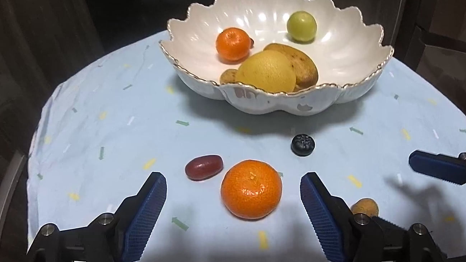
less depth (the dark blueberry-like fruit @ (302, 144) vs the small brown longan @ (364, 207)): the small brown longan
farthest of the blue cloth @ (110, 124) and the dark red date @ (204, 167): the blue cloth
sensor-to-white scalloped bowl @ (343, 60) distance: 27 centimetres
